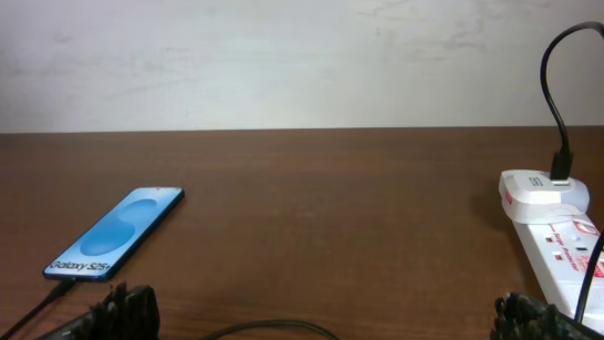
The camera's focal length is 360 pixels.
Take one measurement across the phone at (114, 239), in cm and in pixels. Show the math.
True span ≈ 15.8 cm
Endpoints: (71, 278), (174, 187)
Span in the image = √((174 − 71)² + (278 − 187)²) = 137 px
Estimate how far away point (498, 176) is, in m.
0.468
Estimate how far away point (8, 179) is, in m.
0.543
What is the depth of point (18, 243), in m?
0.407
